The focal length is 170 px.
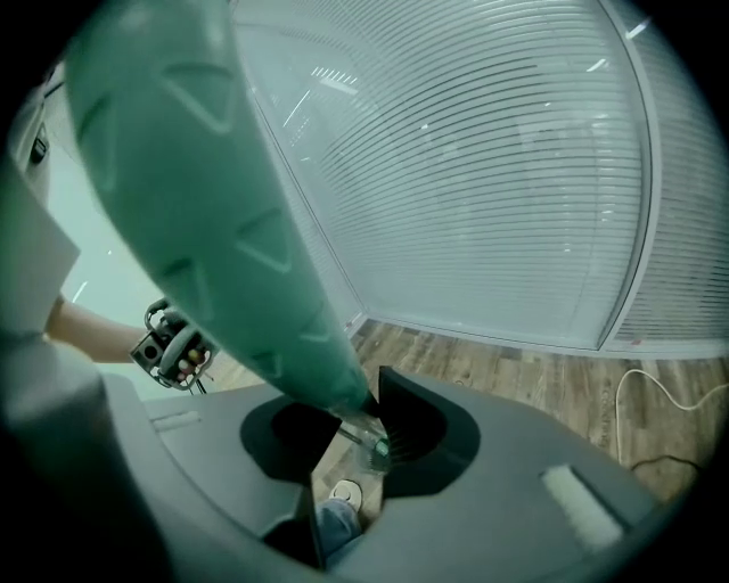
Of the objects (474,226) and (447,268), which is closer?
(474,226)

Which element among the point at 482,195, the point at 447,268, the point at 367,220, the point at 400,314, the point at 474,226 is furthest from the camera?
the point at 400,314

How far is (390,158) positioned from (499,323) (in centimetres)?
76.2

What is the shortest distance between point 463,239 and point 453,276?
15.6cm

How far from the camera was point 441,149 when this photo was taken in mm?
390

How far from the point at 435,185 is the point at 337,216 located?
48.6 cm

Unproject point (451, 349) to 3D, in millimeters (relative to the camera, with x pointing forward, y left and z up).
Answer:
(725, -393, -279)

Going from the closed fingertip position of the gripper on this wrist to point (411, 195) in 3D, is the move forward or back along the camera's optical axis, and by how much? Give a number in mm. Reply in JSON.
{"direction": "forward", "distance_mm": 429}

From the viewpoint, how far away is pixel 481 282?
1.866 feet

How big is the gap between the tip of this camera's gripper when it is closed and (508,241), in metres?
0.583

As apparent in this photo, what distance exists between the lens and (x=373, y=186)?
0.593 m

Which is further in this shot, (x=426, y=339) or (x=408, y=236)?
(x=426, y=339)

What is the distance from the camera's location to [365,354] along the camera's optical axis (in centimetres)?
92.5

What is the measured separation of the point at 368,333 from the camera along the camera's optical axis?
1062 mm

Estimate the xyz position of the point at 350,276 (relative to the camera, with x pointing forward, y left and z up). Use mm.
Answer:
(1039, 99, 77)

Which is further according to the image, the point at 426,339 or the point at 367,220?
the point at 426,339

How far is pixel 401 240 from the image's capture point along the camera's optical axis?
675mm

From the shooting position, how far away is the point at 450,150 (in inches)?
14.87

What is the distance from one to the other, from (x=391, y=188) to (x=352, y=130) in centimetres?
25.9

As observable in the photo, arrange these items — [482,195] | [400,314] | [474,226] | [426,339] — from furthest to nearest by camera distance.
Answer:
1. [400,314]
2. [426,339]
3. [474,226]
4. [482,195]

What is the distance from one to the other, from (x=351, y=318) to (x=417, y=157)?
37.02 inches

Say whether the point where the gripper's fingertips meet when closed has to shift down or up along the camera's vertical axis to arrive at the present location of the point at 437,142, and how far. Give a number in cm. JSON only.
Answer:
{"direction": "up", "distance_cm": 46.9}

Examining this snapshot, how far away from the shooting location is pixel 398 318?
1005 millimetres

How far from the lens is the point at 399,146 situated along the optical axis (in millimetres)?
449

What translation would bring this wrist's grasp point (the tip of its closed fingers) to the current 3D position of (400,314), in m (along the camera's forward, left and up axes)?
(0.877, -0.204, -0.099)

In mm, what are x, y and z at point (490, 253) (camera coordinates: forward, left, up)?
(489, -407, 116)

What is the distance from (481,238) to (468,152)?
26.3 cm
